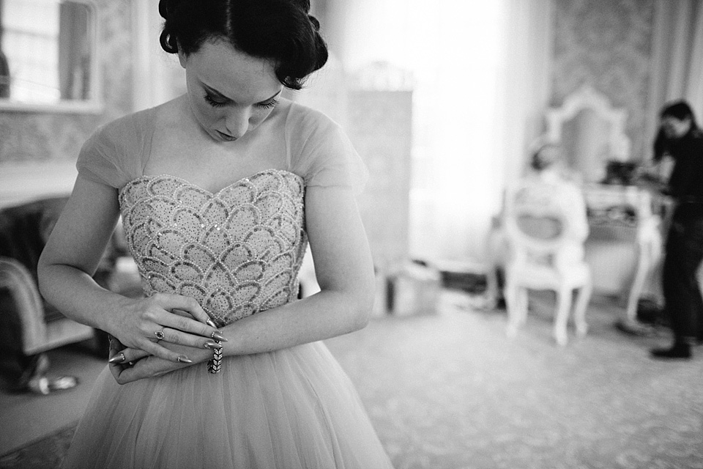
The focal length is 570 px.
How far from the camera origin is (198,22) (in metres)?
0.86

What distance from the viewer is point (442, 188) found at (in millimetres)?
5684

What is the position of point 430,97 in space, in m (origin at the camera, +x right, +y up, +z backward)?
(0.78, 1.35, -5.59)

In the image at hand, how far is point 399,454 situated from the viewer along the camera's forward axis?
2424mm

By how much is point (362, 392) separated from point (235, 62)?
245 cm

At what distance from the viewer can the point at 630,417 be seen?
2.80m

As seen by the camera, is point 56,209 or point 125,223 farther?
point 56,209

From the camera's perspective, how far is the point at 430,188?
5773 mm

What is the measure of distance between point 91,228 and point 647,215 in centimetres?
413

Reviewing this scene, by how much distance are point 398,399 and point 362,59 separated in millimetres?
4067

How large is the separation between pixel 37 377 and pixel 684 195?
12.9ft

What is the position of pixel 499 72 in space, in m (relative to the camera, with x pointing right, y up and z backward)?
(1.39, 1.53, -5.33)

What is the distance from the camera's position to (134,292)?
3.50 meters

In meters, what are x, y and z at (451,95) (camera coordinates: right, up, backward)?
(0.97, 1.35, -5.51)

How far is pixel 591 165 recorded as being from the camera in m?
5.08

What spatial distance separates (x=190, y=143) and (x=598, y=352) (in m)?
3.39

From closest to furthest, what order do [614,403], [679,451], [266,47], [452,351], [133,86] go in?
[266,47], [679,451], [614,403], [452,351], [133,86]

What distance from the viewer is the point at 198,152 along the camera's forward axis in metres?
1.02

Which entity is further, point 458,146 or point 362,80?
point 458,146

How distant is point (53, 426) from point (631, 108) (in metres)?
4.96

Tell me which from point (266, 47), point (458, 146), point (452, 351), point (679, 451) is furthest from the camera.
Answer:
point (458, 146)

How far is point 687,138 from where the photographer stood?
3.50 meters
